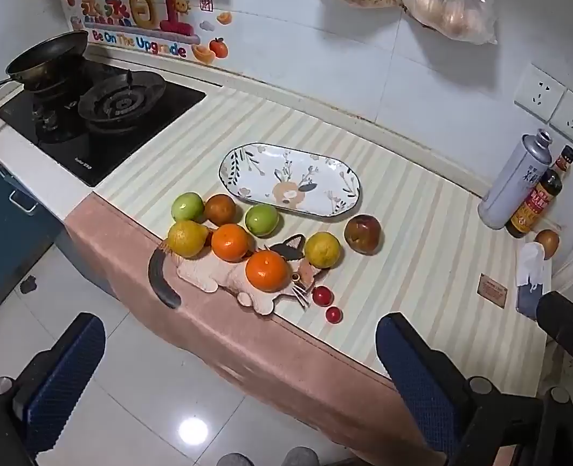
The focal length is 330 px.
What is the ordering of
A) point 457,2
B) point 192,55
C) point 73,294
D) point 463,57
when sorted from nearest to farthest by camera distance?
1. point 457,2
2. point 463,57
3. point 192,55
4. point 73,294

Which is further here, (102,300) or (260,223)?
(102,300)

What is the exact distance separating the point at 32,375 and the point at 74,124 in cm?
90.6

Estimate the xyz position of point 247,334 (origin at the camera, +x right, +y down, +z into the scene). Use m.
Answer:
(-0.058, 0.157, 0.493)

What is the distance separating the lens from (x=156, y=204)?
61.5 centimetres

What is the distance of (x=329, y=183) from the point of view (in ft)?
2.19

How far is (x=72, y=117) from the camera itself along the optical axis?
75.4 centimetres

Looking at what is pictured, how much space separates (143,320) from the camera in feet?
2.26

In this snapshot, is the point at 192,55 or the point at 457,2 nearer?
the point at 457,2

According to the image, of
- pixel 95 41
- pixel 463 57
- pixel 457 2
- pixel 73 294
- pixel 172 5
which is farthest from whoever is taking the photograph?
pixel 73 294

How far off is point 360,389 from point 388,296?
16.7cm

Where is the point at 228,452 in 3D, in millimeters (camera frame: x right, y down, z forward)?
(-180, 804, 1008)

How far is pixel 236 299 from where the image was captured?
1.716 feet

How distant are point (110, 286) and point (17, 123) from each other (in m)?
0.65

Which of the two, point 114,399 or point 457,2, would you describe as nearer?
point 457,2

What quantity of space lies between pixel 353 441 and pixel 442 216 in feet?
1.58

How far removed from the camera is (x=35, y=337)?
111.7cm

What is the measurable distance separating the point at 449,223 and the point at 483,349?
10.66 inches

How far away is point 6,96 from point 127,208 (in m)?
0.91

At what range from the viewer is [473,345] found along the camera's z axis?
0.50m

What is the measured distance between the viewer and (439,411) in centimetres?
7.7

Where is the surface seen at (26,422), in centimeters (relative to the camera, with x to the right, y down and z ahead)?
(-6.2, 5.0, 5.3)

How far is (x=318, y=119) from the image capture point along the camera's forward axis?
0.80m
